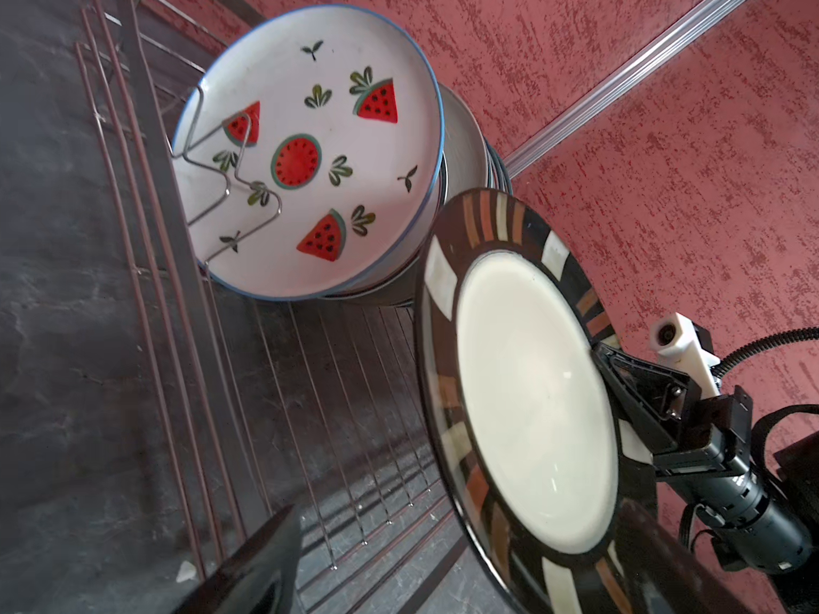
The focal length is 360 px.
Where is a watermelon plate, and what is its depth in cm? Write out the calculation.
Position in the image: (310, 150)
Edge pixels: (283, 188), (309, 135)
Apparent size = √((309 − 283)² + (188 − 135)²) = 59 px
Actual size ≈ 4.2 cm
Depth = focal length × actual size ÷ apparent size = 360 × 4.2 ÷ 59 = 25.6 cm
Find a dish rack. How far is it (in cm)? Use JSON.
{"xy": [338, 388], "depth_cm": 33.4}
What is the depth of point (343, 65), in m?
0.270
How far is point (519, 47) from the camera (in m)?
0.591
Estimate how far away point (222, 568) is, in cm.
7.2
